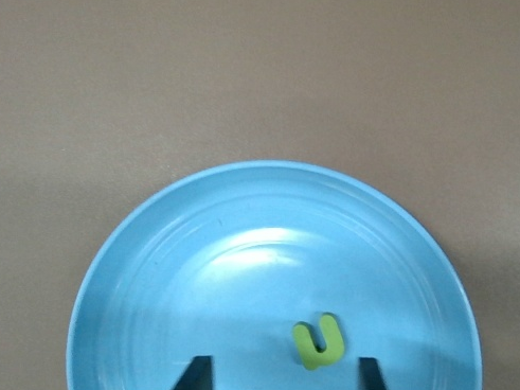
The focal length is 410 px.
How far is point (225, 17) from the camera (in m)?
0.219
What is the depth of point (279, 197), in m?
0.206
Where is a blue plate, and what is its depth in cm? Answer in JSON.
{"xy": [250, 248], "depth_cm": 21.4}
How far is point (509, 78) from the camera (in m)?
0.209
